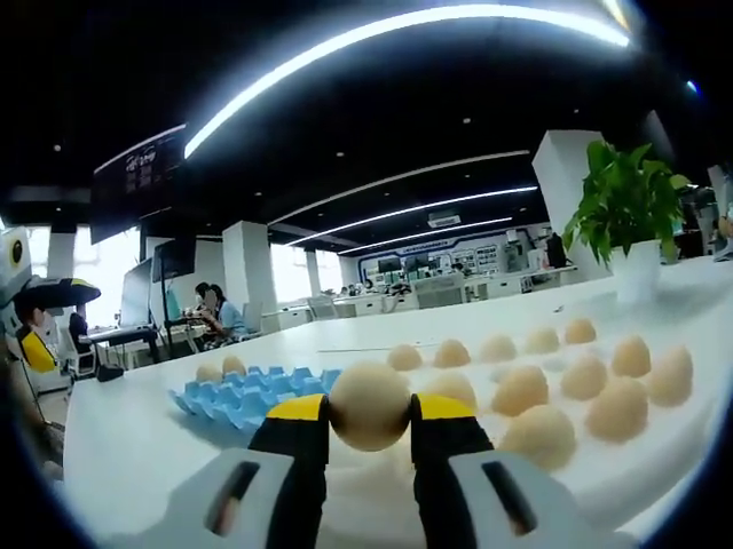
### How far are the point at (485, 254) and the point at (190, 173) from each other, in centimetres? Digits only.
544.2

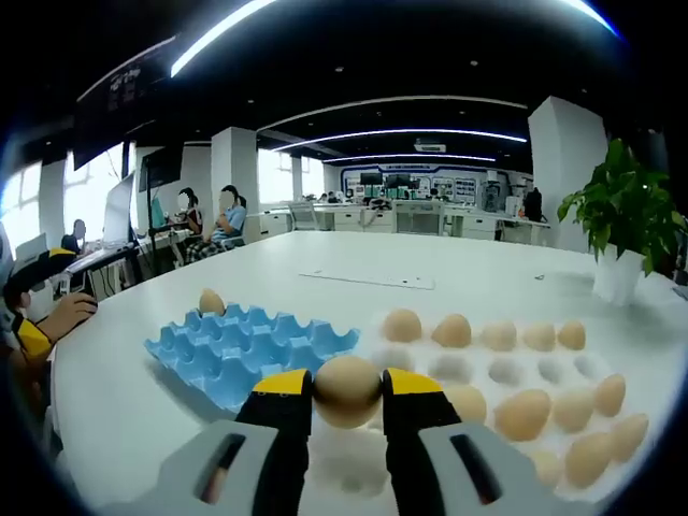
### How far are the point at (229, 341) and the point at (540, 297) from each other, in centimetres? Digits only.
51.8

